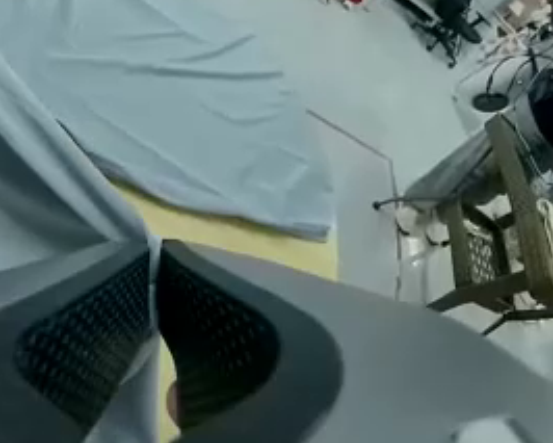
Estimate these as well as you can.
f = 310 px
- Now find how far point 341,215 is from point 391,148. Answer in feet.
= 2.3
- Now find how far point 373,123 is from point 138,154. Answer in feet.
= 6.1
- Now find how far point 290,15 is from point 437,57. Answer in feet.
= 7.3
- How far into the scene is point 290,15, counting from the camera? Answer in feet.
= 6.2
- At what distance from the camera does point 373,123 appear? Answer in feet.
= 6.2
